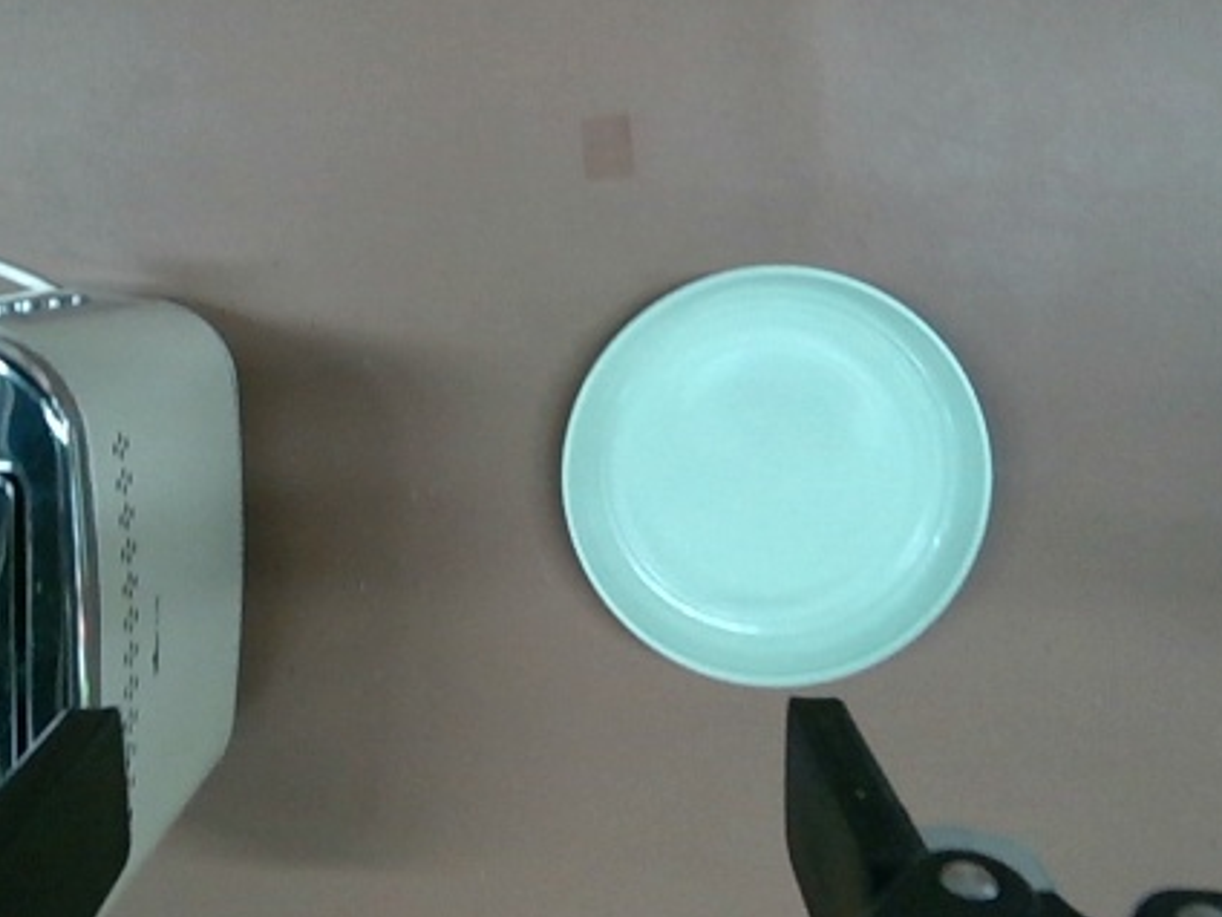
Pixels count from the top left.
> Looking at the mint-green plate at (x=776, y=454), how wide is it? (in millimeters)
The mint-green plate at (x=776, y=454) has a width of 200mm.
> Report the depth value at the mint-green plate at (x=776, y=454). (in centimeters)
The mint-green plate at (x=776, y=454) sits 54.0cm from the camera.
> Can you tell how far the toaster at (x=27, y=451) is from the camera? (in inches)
Looking through the camera, the toaster at (x=27, y=451) is about 14.9in away.
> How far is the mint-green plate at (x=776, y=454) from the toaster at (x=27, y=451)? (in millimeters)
The straight-line distance between the mint-green plate at (x=776, y=454) and the toaster at (x=27, y=451) is 332mm.
